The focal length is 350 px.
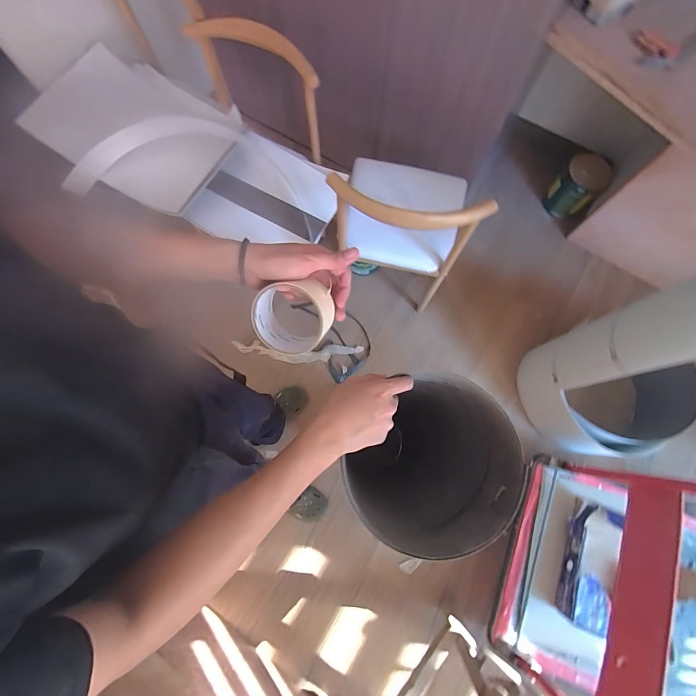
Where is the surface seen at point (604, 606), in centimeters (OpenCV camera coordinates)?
(73.8, 74.2, 100.2)

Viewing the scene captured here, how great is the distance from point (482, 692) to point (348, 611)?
0.519m

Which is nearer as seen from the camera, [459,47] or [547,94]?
[459,47]

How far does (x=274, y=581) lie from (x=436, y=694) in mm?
676

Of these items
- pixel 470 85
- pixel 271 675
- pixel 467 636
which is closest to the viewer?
pixel 467 636

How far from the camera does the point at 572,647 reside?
105.8 centimetres

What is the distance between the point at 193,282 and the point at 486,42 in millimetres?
1289

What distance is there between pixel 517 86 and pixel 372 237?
0.843 meters

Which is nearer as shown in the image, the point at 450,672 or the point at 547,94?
the point at 450,672

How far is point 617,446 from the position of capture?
1133mm

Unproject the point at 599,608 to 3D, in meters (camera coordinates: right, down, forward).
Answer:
(0.725, 0.750, 1.004)

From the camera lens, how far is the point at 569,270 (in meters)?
1.549

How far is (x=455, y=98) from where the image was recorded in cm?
134.8

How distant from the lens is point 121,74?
1192mm

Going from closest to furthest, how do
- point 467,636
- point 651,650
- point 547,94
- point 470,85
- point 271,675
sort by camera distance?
point 651,650 → point 467,636 → point 271,675 → point 470,85 → point 547,94

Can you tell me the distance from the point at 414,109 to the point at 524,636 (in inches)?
74.69

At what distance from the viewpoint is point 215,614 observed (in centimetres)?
116.8

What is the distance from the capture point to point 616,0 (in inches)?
30.69

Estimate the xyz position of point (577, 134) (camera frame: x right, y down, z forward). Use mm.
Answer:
(1025, -953, 1559)

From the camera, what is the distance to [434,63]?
1215mm

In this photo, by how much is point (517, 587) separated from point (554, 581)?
0.112 m

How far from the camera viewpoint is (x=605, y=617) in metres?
0.992

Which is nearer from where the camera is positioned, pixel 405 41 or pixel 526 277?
pixel 405 41
